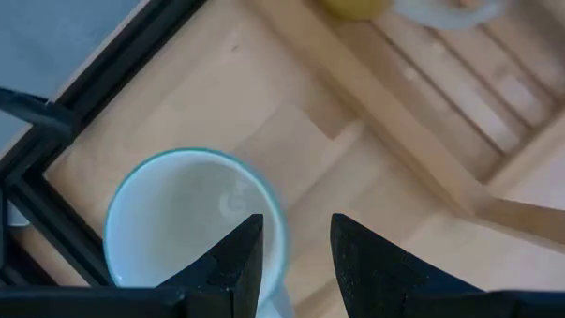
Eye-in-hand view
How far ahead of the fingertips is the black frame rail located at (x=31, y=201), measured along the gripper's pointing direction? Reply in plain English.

Around 12.1 cm forward.

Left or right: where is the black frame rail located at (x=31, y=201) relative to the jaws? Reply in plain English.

Left.

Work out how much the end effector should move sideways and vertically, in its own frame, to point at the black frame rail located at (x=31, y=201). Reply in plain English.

The gripper should go 20.0 cm left and 4.8 cm down.

